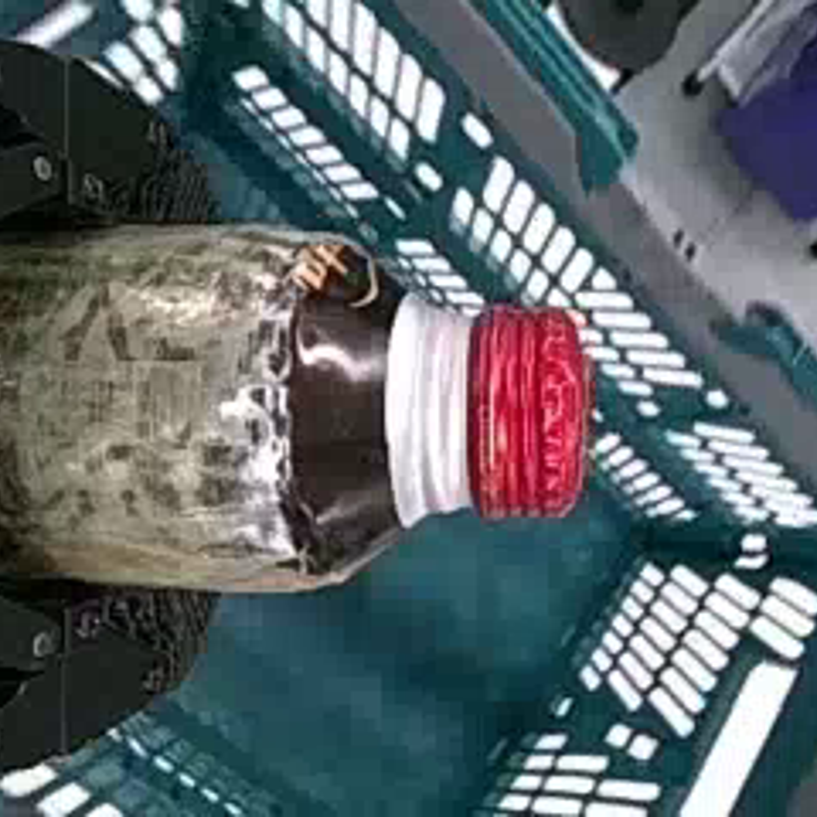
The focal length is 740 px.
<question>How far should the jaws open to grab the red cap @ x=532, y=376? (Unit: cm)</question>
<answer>About 2.3 cm</answer>
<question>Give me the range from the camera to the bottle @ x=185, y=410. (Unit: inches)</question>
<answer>About 4.7 in</answer>
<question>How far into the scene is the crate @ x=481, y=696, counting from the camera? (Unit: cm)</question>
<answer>About 49.7 cm</answer>
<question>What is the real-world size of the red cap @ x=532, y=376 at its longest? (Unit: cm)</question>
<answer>About 3.8 cm</answer>
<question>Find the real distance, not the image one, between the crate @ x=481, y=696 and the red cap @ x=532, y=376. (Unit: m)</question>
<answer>About 0.416 m</answer>
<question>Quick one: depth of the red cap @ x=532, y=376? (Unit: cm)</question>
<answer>About 13.3 cm</answer>
